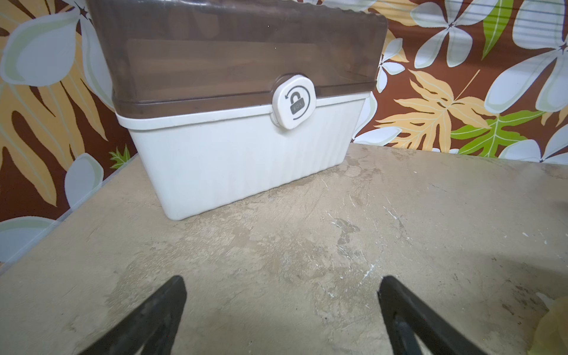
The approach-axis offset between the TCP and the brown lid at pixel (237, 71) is 0.142m.
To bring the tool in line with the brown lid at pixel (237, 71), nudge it left.
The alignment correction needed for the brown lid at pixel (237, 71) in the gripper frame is 0.042m left and 0.085m up.
